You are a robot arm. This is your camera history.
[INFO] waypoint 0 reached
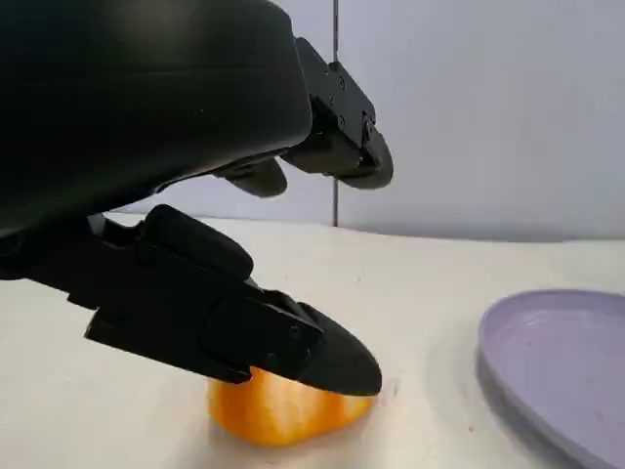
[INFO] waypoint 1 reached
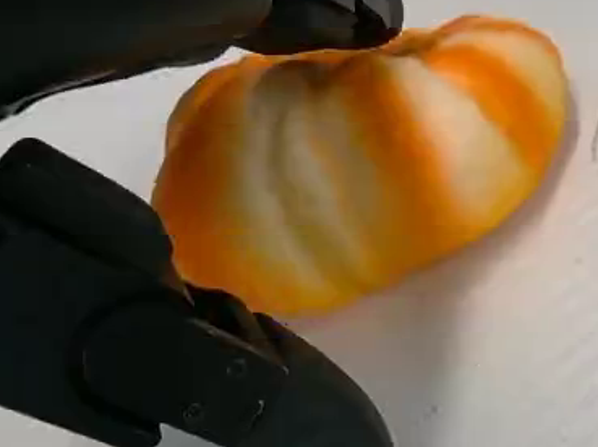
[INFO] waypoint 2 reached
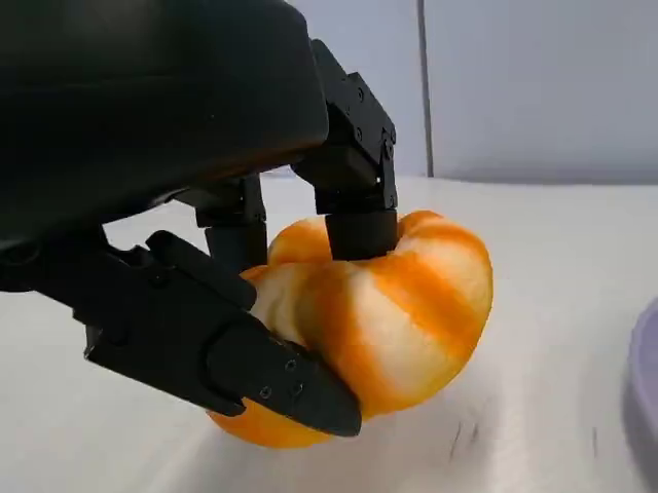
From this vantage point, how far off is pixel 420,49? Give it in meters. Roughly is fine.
0.40 m
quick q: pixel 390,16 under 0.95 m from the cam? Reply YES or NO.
YES
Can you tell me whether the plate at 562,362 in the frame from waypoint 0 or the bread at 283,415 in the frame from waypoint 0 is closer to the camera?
the bread
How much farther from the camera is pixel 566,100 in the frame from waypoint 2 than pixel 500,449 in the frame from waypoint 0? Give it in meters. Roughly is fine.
0.16 m
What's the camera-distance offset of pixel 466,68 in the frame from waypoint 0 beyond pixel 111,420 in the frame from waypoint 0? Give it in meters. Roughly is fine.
0.21 m
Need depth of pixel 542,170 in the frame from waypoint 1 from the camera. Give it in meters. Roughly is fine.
0.15 m
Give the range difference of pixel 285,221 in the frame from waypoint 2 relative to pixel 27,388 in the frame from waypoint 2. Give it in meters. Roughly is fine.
0.18 m
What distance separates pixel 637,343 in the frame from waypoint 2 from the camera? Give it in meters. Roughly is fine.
0.18 m
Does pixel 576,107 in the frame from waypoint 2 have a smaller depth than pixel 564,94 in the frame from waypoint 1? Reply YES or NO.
NO
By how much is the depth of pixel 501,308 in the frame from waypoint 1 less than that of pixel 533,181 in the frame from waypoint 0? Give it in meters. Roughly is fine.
0.35 m
